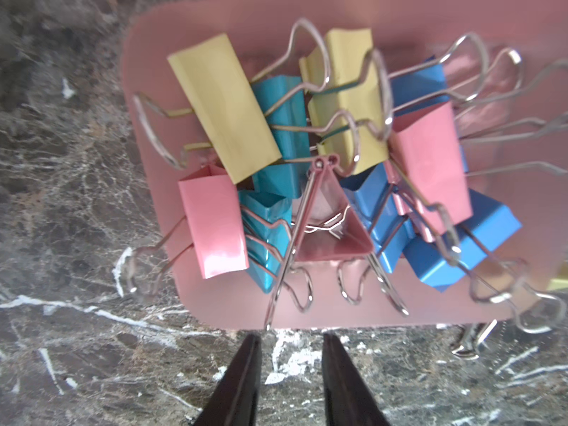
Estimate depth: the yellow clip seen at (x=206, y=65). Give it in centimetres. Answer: Maybe 9 centimetres.
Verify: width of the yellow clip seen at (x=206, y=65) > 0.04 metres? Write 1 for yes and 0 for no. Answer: 0
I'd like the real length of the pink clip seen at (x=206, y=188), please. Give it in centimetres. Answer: around 5 centimetres
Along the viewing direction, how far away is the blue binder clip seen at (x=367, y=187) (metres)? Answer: Its depth is about 0.12 metres.
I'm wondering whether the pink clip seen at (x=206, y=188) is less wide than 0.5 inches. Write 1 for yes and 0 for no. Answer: 0
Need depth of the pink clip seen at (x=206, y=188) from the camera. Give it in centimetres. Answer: Approximately 11 centimetres.
